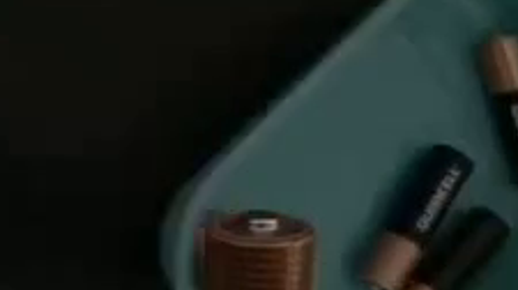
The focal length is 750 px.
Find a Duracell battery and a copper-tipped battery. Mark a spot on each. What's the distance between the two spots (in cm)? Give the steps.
Duracell battery: at (445, 169), depth ≈ 23.3 cm
Copper-tipped battery: at (256, 240), depth ≈ 9.3 cm
Difference in the image plane ≈ 8.0 cm
Depth difference = 23.3 - 9.3 = 14.0 cm
Total distance = √(difference in the image plane² + depth difference²) = √(8.0² + 14.0²) = 16.1 cm
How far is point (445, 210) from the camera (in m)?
0.234
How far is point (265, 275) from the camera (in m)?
0.092
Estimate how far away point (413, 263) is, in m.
0.233
